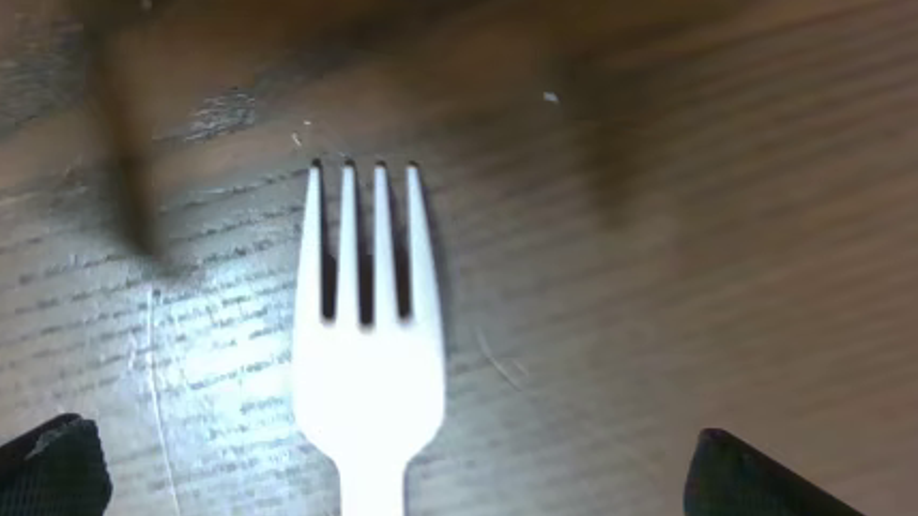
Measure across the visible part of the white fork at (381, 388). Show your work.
Physical size ≈ 2.6 cm
Edges: (294, 388), (444, 388)
Apparent size = 444 − 294 = 150 px
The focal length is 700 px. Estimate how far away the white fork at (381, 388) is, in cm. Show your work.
Distance = focal length × physical size ÷ apparent size = 700 × 2.6 ÷ 150 = 12.1 cm
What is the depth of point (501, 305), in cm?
12.2
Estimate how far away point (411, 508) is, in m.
0.139
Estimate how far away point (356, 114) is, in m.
0.108
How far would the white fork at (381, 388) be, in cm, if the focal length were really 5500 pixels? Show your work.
Distance = focal length × physical size ÷ apparent size = 5500 × 2.6 ÷ 150 = 95.3 cm
